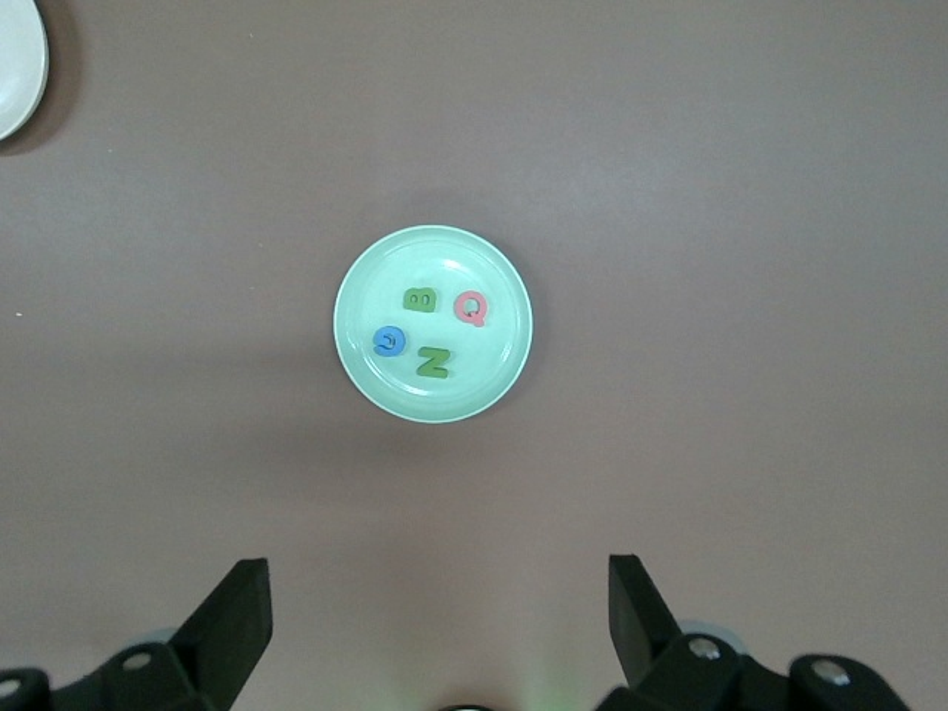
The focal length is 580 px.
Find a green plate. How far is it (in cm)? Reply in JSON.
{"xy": [433, 322], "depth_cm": 59.2}
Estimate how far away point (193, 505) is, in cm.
63.7
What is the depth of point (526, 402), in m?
0.609
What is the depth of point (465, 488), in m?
0.626
